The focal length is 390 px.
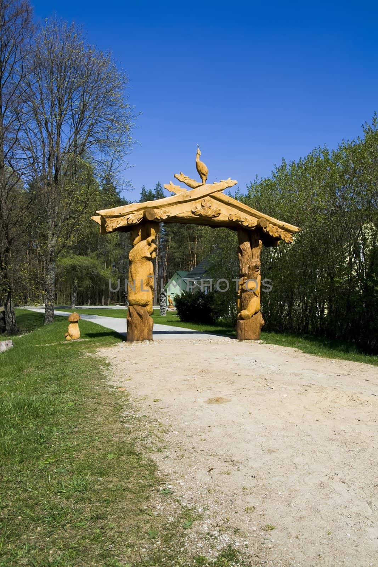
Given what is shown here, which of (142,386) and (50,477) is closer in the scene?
(50,477)

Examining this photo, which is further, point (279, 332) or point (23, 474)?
point (279, 332)

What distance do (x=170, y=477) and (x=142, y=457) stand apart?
446 millimetres

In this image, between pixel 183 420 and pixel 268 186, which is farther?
pixel 268 186

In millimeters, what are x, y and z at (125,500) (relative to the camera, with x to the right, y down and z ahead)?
(-469, 1610, 2924)

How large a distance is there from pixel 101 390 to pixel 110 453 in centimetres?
233

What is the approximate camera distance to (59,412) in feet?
16.1

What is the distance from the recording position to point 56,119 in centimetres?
1881

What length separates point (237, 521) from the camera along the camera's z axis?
8.93ft

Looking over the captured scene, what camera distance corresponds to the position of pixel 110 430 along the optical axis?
434 cm

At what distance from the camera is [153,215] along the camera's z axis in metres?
9.92

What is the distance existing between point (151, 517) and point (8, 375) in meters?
5.51

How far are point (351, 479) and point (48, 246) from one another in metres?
17.2

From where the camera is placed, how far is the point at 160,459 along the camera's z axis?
12.0 ft

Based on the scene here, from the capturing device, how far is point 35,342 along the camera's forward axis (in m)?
11.4

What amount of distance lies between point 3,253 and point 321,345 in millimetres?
12522

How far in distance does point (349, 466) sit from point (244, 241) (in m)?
8.59

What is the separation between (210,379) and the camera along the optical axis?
6.57m

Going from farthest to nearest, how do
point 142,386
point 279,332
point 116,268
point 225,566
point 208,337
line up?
point 116,268 → point 279,332 → point 208,337 → point 142,386 → point 225,566

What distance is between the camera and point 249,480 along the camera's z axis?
10.8ft

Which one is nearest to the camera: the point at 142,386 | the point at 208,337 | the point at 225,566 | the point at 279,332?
the point at 225,566

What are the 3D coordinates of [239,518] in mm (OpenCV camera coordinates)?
(352, 1649, 2756)

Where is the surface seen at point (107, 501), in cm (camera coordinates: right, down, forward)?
(-60, 160, 288)
